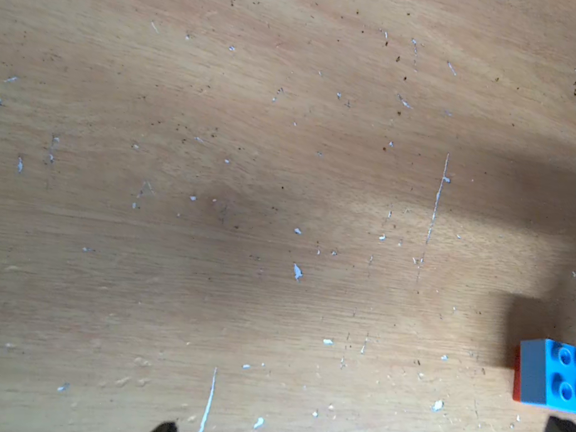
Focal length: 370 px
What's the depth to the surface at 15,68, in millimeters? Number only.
209
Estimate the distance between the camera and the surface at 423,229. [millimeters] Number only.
223
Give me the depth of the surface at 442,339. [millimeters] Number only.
210
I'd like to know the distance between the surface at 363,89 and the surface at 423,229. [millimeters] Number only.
93
